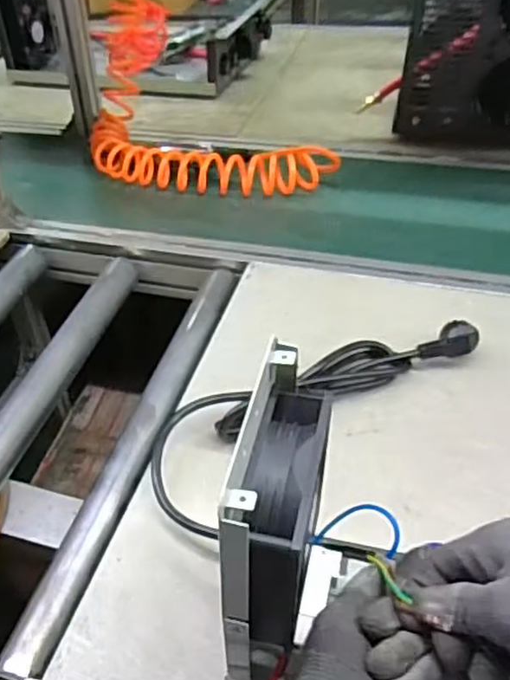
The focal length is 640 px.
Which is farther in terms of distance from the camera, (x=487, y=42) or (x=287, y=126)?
(x=287, y=126)

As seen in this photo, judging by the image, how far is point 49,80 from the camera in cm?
151.4

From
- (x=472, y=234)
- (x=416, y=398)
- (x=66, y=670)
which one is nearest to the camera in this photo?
(x=66, y=670)

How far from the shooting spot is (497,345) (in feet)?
2.448

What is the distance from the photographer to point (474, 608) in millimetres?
320

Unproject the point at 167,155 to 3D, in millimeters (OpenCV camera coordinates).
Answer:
(-146, -289, 1067)

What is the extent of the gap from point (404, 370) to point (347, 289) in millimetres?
171

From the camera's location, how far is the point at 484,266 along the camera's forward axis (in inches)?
36.70

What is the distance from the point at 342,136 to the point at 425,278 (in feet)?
1.486

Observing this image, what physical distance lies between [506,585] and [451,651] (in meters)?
0.058

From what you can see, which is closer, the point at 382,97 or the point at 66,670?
the point at 66,670

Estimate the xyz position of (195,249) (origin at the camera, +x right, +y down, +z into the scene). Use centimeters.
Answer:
(-9.1, -12.6, 94.6)

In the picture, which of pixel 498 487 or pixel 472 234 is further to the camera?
pixel 472 234

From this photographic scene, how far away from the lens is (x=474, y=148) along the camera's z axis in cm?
117.5

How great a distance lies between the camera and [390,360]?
28.35 inches

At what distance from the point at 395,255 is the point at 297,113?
0.454 meters

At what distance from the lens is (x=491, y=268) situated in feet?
3.055

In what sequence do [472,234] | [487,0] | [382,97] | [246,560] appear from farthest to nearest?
[382,97], [487,0], [472,234], [246,560]

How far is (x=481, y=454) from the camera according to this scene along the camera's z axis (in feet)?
2.105

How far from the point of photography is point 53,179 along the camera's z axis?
1241 mm

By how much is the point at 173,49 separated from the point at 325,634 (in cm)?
147.2

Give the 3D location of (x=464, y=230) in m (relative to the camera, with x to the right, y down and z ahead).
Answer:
(0.287, -0.145, 0.965)

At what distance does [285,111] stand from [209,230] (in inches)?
16.67
